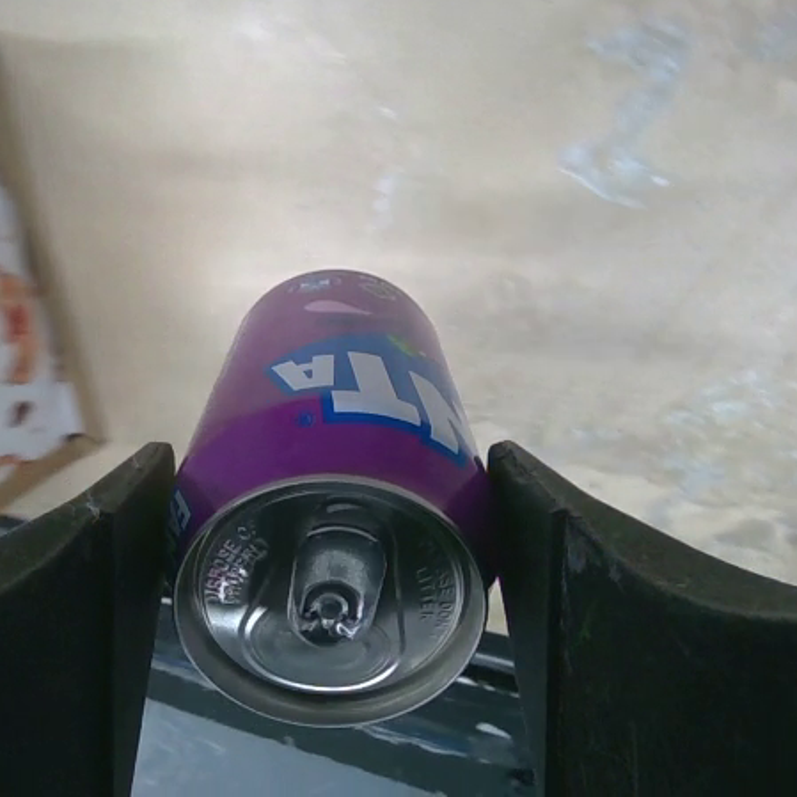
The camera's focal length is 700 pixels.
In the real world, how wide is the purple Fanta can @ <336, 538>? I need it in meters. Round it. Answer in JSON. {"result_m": 0.06}
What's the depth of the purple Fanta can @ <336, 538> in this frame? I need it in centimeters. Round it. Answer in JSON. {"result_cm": 11}
